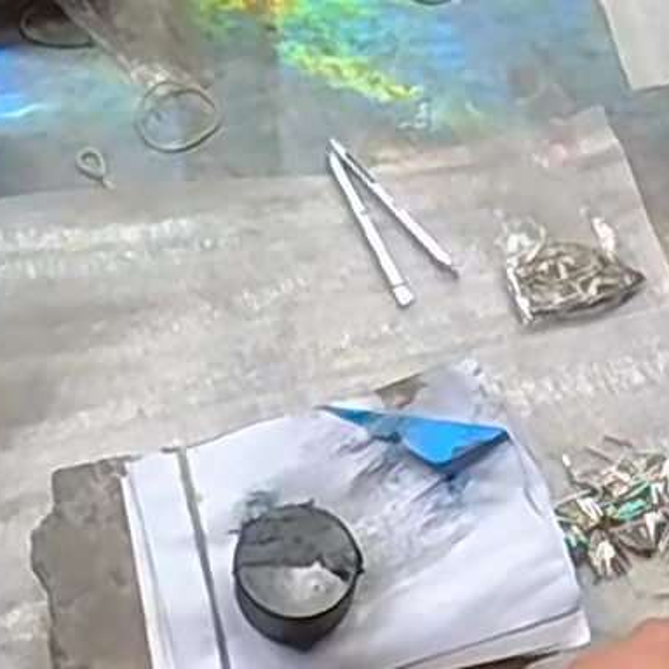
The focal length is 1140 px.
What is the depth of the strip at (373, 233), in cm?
50.7
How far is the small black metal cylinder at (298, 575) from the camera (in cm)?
36.1
